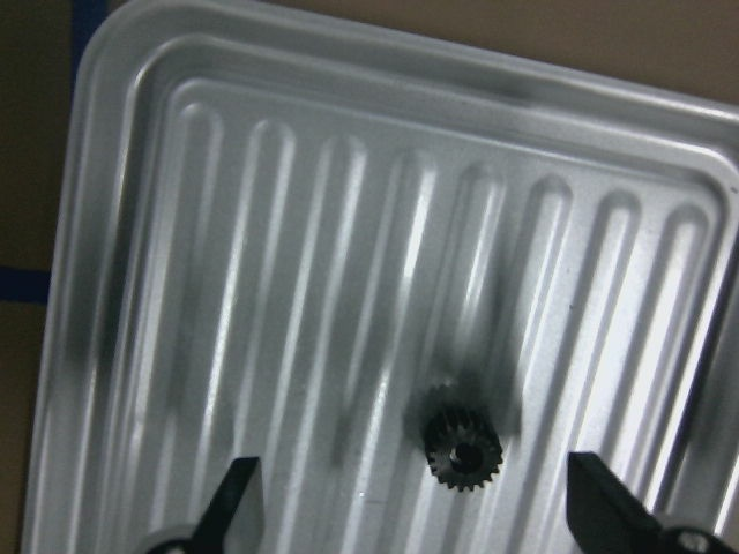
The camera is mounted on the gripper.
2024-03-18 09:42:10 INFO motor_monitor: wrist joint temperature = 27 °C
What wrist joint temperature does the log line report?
The log line reports a wrist joint temperature of 27 °C.
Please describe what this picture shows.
A small, dark, toothed piece resembling a gear rests on a silver-coloured ribbed tray, with dark gripper fingers visible at the lower edge of the view.
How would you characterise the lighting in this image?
Rather dim and uneven
How far away does the ribbed tray @ column 105, row 231 sit from the point where this was shot? (in mm) Format: JSON
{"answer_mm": 150}
What is the distance between the camera and pixel column 162, row 122? (in mm) Format: JSON
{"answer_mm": 149}
camera to pixel column 535, row 459 distance pls
(in mm) Format: JSON
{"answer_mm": 164}
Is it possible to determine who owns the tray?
The photo does not reveal who owns the tray.
How far is pixel column 16, row 222 from where the picture was taken? (in mm) Format: JSON
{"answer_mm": 154}
